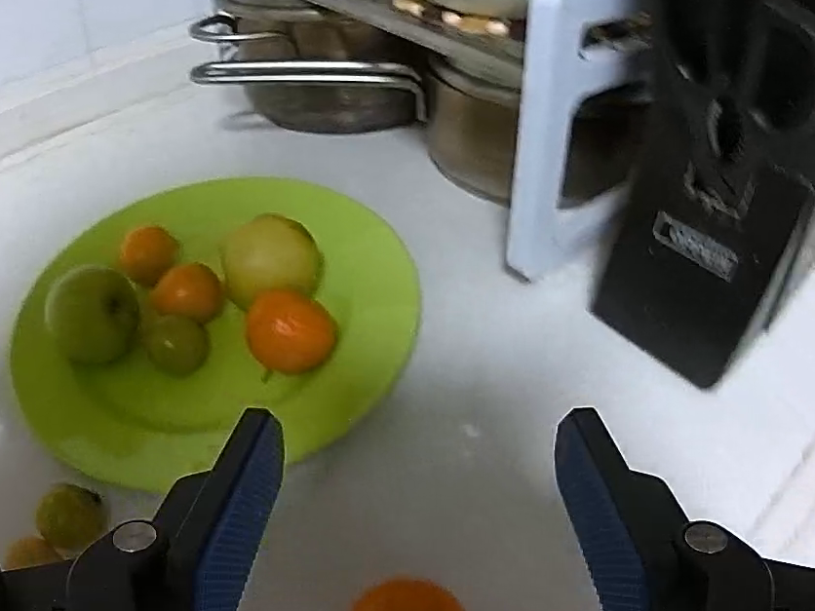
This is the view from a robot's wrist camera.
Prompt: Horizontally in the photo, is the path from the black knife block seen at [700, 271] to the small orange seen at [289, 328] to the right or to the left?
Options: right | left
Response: left

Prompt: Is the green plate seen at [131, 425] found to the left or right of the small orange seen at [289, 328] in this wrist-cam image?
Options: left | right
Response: left

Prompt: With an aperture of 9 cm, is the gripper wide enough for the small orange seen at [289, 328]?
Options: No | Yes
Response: Yes

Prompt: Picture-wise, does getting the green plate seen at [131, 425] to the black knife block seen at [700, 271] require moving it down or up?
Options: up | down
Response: up

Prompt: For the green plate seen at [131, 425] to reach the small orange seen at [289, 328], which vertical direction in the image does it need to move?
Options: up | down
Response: up

